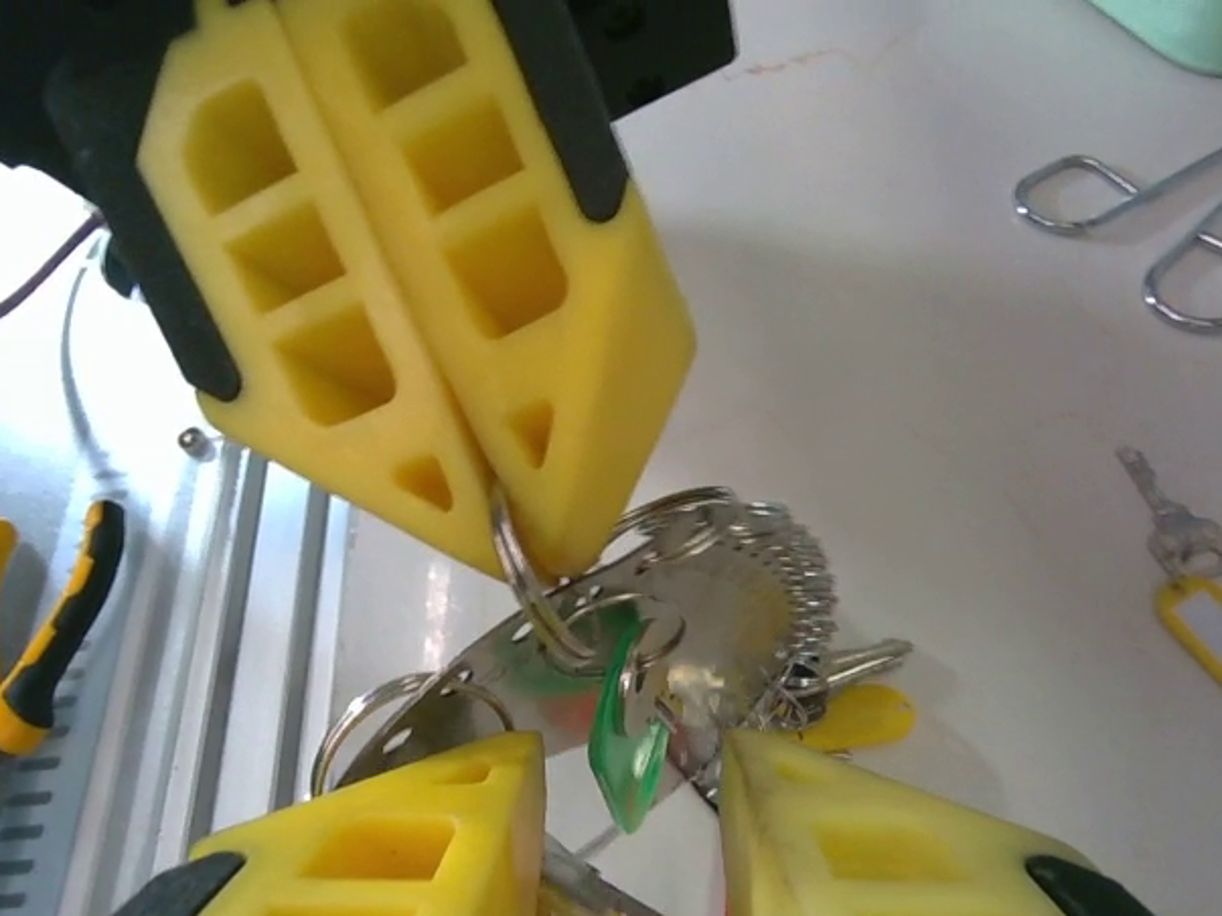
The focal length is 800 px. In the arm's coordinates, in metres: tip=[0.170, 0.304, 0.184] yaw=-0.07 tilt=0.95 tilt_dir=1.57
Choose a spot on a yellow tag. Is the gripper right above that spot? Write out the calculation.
Yellow tag: pixel (1208, 623)
Going straight down, the gripper lands at: (686, 851)
Offset right in the picture ≈ 0.170 m
Offset up in the picture ≈ 0.065 m
Picture right, in the arm's axes = (cos(yaw), sin(yaw)) = (cos(-0.07), sin(-0.07)) = (0.998, -0.070)
Picture up, in the arm's axes = (-sin(yaw), cos(yaw)) = (0.070, 0.998)
Move = offset right × picture right + offset up × picture up = 0.170 × (0.998, -0.070) + 0.065 × (0.070, 0.998) = (0.174, 0.053) m
Goal = tip + move = (0.170, 0.304) + (0.174, 0.053) = (0.344, 0.357) m
Length of the move = √(0.174² + 0.053²) = 0.182 m
Lined up (within 0.02 m)? 0.182 ≥ 0.02, so no
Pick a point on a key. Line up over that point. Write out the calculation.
Key: pixel (1190, 546)
Going straight down, the gripper lands at: (686, 851)
Offset right in the picture ≈ 0.174 m
Offset up in the picture ≈ 0.093 m
Picture right, in the arm's axes = (cos(yaw), sin(yaw)) = (cos(-0.07), sin(-0.07)) = (0.998, -0.070)
Picture up, in the arm's axes = (-sin(yaw), cos(yaw)) = (0.070, 0.998)
Move = offset right × picture right + offset up × picture up = 0.174 × (0.998, -0.070) + 0.093 × (0.070, 0.998) = (0.180, 0.081) m
Goal = tip + move = (0.170, 0.304) + (0.180, 0.081) = (0.350, 0.385) m
Length of the move = √(0.180² + 0.081²) = 0.197 m
Lined up before moving (within 0.02 m)? 0.197 ≥ 0.02, so no
